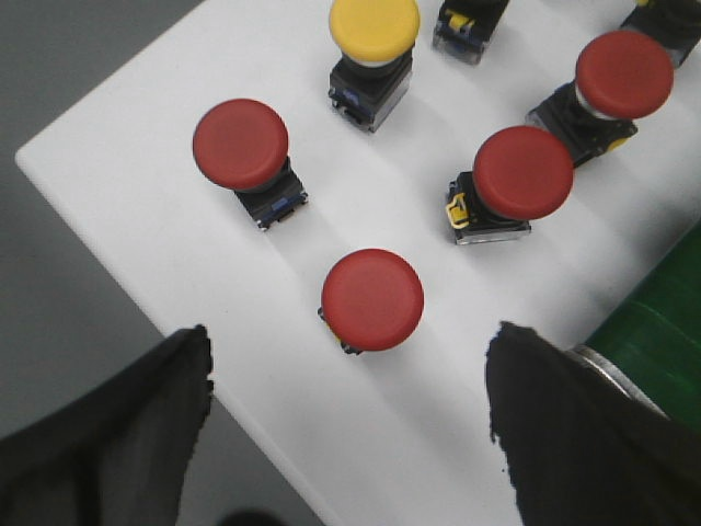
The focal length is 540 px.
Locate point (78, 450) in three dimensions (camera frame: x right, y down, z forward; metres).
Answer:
(-0.035, 0.027, 0.069)

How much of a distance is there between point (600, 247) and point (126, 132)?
0.259 m

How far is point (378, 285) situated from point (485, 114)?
0.141 metres

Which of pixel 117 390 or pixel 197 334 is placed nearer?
pixel 117 390

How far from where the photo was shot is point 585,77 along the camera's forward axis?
0.714 ft

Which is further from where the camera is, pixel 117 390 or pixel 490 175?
pixel 490 175

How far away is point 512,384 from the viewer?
115 millimetres

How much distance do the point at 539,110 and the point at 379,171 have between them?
8.5 cm

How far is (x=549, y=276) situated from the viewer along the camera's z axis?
275 millimetres

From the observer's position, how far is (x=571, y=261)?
276 millimetres

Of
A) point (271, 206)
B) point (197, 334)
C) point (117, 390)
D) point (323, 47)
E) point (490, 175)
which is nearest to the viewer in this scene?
point (117, 390)

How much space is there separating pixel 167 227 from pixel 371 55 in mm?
141

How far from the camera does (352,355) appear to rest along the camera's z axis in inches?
10.57

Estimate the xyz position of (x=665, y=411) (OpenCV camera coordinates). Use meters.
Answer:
(0.113, 0.062, 0.195)

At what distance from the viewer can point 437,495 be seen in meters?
0.254

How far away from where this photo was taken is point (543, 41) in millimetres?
302

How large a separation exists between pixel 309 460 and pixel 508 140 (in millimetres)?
173

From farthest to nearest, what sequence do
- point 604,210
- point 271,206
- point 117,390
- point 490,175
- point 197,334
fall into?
point 604,210 → point 271,206 → point 490,175 → point 197,334 → point 117,390

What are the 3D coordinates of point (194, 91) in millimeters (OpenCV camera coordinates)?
(-87, -82, 299)

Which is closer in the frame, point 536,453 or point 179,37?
point 536,453

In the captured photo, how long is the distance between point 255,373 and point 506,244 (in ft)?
0.470

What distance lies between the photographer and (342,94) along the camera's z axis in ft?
0.891

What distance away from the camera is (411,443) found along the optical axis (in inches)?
10.21
